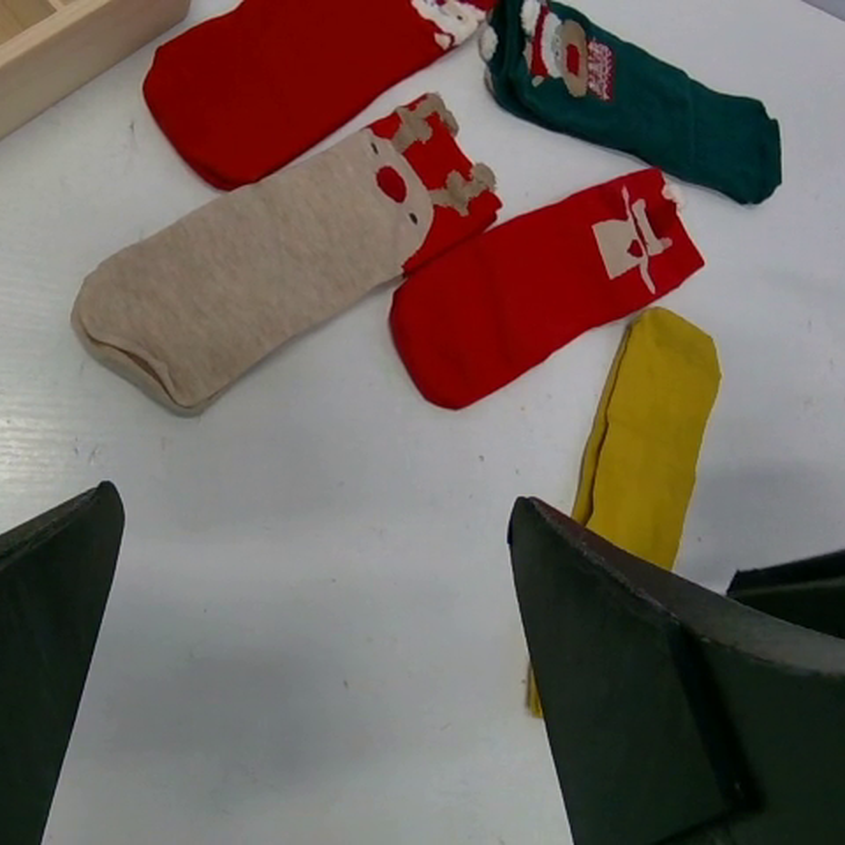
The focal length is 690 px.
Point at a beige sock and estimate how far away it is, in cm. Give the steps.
Position in the image: (194, 303)
Opposite edges: (242, 188), (326, 319)
Apparent size = √((326 - 242)² + (319 - 188)²) = 156 px
Real size ≈ 7.6 cm
Distance from the camera = focal length × real size / apparent size = 690 × 7.6 / 156 = 33.6 cm
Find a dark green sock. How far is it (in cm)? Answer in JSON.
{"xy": [581, 83], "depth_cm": 44.7}
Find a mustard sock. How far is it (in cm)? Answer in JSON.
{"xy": [664, 382], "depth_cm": 44.2}
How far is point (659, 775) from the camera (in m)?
0.080
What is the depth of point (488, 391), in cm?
38.9
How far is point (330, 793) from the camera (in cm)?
33.0
